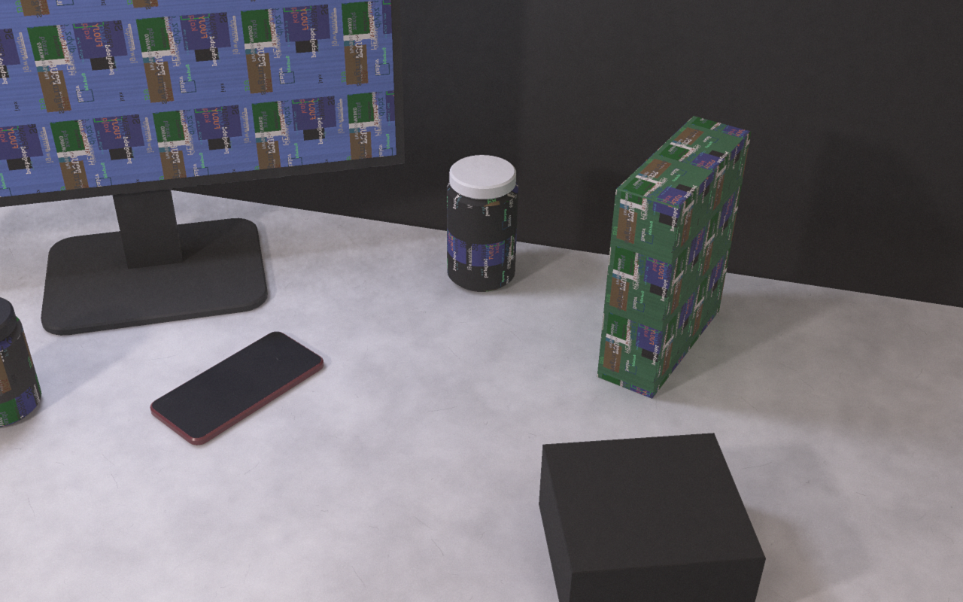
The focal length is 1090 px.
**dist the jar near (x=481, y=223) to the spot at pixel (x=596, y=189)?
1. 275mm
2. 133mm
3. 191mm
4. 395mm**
1

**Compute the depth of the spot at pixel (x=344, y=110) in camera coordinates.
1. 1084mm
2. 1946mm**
1

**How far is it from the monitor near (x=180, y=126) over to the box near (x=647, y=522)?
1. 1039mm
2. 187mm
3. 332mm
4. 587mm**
4

